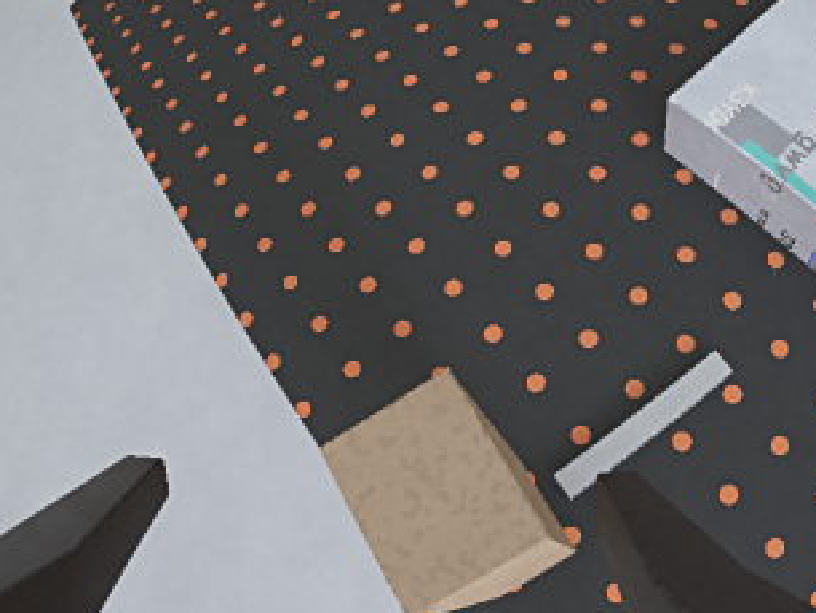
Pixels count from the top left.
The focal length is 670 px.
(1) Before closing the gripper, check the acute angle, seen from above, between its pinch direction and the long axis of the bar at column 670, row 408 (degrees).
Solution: 34°.
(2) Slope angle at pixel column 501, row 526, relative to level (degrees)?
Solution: 0°.
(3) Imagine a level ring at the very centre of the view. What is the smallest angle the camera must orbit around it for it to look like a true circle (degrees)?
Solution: 28°.
